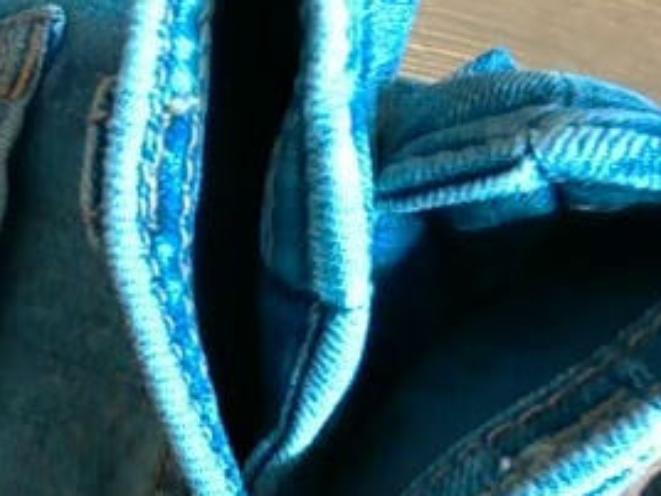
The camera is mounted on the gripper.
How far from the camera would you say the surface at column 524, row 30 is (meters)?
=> Depth: 0.506 m.
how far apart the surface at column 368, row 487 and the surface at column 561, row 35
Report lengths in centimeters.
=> Just about 50.3 cm.
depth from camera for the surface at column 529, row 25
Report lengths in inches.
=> 20.0 in, roughly.
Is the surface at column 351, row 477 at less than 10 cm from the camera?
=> yes
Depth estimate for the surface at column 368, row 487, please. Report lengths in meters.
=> Looks like 0.079 m.
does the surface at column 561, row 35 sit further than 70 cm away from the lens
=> no
